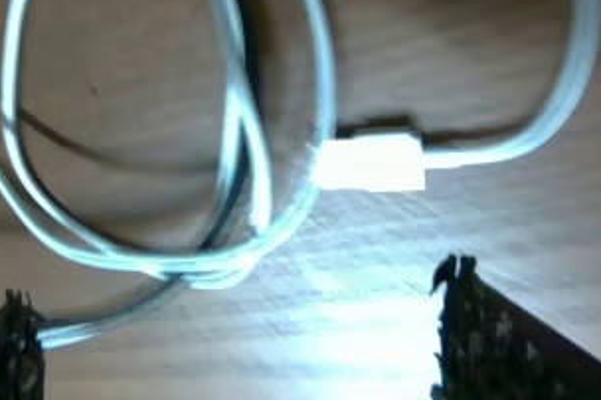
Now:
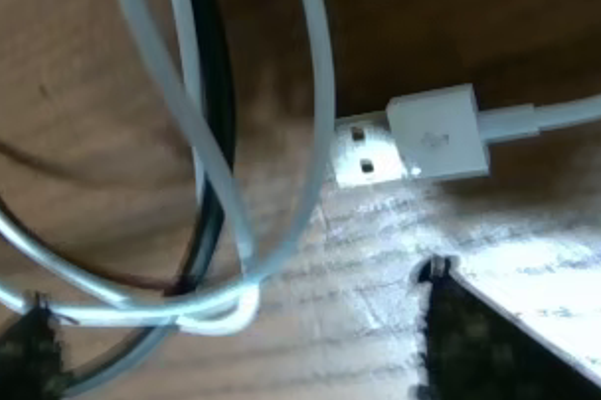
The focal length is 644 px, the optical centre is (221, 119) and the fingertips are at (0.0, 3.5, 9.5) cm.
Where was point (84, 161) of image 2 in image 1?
[116, 148]
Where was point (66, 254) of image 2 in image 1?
[87, 222]
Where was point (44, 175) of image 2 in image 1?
[78, 155]
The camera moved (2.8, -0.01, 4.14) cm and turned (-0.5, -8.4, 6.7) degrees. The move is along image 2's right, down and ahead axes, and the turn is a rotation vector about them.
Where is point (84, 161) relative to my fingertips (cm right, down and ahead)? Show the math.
In image 1: (116, 148)
Lens distortion: small
Without the rotation = (116, 148) rotated by (0.5, 8.4, -6.7) degrees = (215, 148)
Disparity in x = 215 - 84 = 131 px
Pixels from centre = 215 - 221 = -6 px
Depth = (focal length × move right - pixels from centre × move ahead) / disparity = (644 × 2.8 - (-6) × 4.14) / 131 = (1803.2 - (-24.84)) / 131 = 1828.04 / 131 = 14.0 cm
Right of the camera = (x - centre x) × depth / focal length = (84 - 221) × 14.0 / 644 = -3.0 cm
Down from the camera = (y - centre y) × depth / focal length = (161 - 119) × 14.0 / 644 = 0.9 cm
From the fingertips = (right, down, depth) - fingertips = (-3.0, 0.9, 14.0) - (0.0, 3.5, 9.5) = (-3.0, -2.6, 4.5) cm
Between the fingers? no
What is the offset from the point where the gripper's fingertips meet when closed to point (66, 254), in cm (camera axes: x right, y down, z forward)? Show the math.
In image 1: (87, 222)
Lens distortion: small
Without the rotation = (87, 222) rotated by (0.5, 8.4, -6.7) degrees = (195, 224)
Disparity in x = 195 - 66 = 129 px
Pixels from centre = 195 - 221 = -26 px
Depth = (focal length × move right - pixels from centre × move ahead) / disparity = (644 × 2.8 - (-26) × 4.14) / 129 = (1803.2 - (-107.64)) / 129 = 1910.84 / 129 = 14.8 cm
Right of the camera = (x - centre x) × depth / focal length = (66 - 221) × 14.8 / 644 = -3.6 cm
Down from the camera = (y - centre y) × depth / focal length = (254 - 119) × 14.8 / 644 = 3.1 cm
From the fingertips = (right, down, depth) - fingertips = (-3.6, 3.1, 14.8) - (0.0, 3.5, 9.5) = (-3.6, -0.4, 5.3) cm
Between the fingers? no
